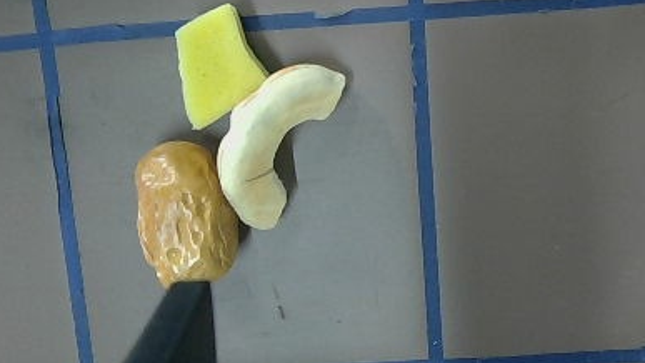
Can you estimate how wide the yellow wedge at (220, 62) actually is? 49 millimetres
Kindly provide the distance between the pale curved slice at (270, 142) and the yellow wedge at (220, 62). 62 millimetres
